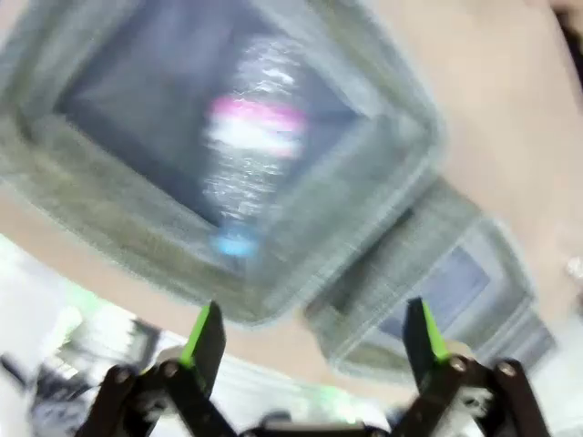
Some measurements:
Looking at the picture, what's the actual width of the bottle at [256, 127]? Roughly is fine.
Around 8 cm.

